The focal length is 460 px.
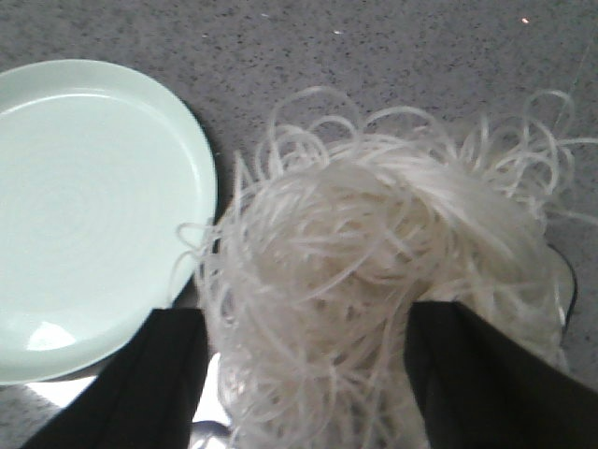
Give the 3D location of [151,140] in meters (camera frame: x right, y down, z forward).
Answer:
(-0.087, -0.044, 0.280)

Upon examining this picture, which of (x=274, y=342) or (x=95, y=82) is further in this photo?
(x=95, y=82)

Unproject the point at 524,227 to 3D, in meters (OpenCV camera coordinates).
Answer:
(0.091, 0.006, 0.185)

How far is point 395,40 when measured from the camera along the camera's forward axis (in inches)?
12.58

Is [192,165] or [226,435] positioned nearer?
[226,435]

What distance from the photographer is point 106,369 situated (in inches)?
3.37

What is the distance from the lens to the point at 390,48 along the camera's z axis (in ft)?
1.042

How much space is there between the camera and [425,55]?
31.6 cm

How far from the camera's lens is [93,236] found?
0.262m

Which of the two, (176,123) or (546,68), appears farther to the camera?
(546,68)

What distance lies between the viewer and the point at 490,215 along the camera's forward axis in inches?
7.03

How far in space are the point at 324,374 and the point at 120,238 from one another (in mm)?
150

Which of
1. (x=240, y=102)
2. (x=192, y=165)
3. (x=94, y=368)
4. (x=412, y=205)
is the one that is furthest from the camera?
(x=240, y=102)

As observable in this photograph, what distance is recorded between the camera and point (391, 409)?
171 mm

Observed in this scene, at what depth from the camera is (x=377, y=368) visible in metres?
0.171

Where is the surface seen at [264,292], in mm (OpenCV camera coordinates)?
(-12, 30, 174)

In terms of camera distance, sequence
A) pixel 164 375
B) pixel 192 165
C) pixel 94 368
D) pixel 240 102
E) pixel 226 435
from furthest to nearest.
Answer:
pixel 240 102
pixel 192 165
pixel 94 368
pixel 226 435
pixel 164 375

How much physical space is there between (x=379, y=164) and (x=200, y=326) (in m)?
0.083

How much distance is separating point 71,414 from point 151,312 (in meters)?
0.033

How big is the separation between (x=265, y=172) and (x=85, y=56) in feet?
0.482

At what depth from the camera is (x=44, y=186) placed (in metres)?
0.272

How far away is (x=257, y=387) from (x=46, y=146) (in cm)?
20.1

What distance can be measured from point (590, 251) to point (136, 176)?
270 millimetres
